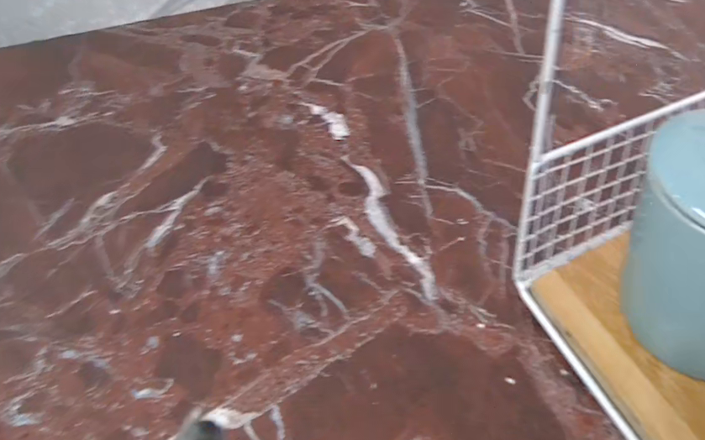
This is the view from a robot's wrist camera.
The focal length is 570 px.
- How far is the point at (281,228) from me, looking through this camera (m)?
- 0.351 meters
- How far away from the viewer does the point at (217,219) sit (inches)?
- 14.2 inches
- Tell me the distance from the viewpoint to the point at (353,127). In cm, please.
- 41.1 centimeters
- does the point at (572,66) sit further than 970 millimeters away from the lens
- no
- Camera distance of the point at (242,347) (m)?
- 0.301 meters
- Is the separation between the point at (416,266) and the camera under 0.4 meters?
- yes
